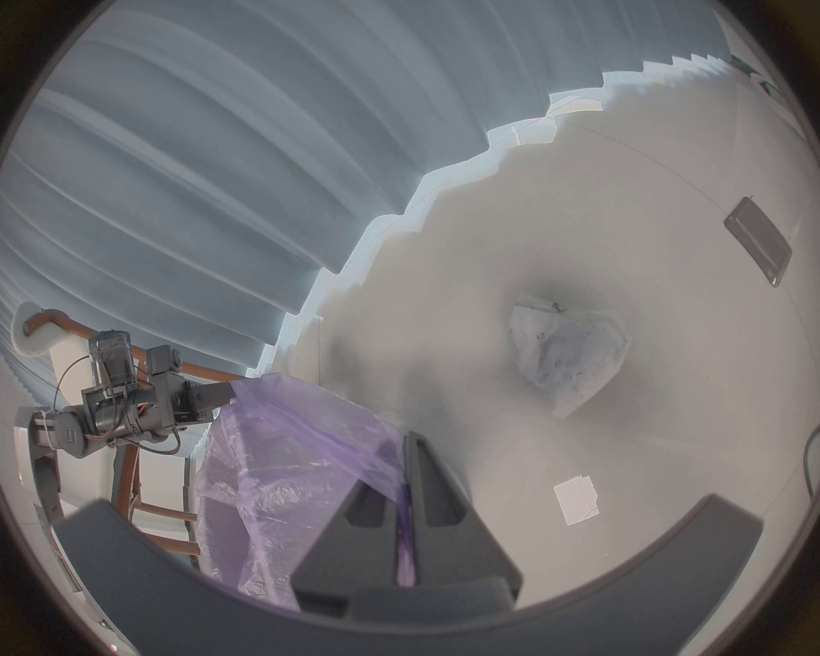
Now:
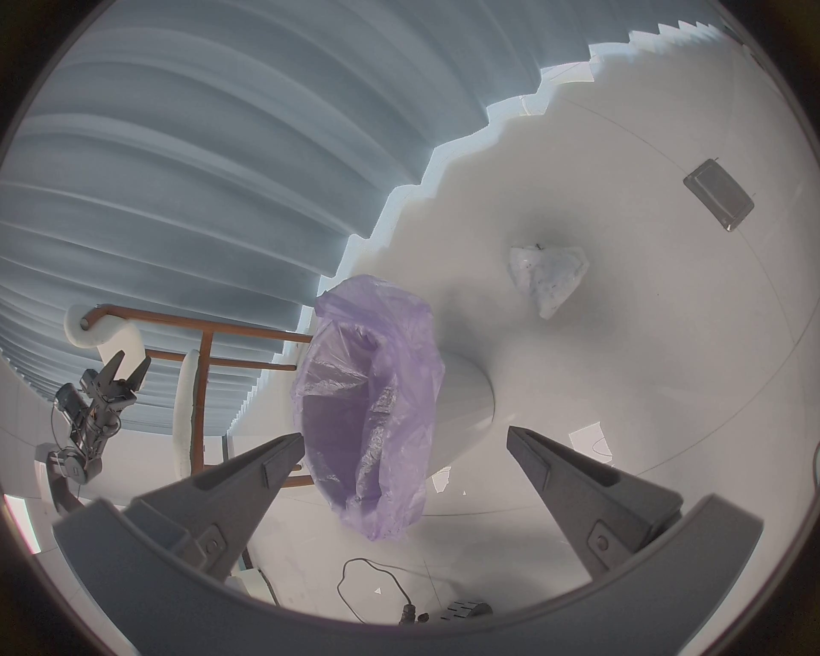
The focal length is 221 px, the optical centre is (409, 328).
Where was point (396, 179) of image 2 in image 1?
[375, 207]
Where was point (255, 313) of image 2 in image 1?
[212, 344]
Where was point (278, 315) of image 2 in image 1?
[236, 350]
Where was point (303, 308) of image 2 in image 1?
[265, 346]
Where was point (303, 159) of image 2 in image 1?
[269, 174]
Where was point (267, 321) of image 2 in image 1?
[224, 354]
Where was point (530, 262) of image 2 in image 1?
[542, 330]
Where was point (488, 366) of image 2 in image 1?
[470, 468]
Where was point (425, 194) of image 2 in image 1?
[409, 227]
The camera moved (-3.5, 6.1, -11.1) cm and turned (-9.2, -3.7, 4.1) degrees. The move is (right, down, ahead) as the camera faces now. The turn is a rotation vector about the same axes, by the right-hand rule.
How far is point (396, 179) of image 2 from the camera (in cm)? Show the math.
In image 1: (375, 207)
Lens distortion: too large to triangulate
Estimated depth ≈ 55.9 cm
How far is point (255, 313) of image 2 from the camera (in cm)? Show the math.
In image 1: (212, 344)
Lens distortion: too large to triangulate
Estimated depth ≈ 78.0 cm
